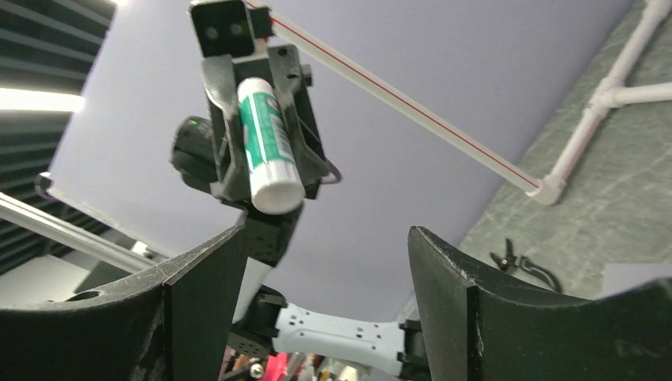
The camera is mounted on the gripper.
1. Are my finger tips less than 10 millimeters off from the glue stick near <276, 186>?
no
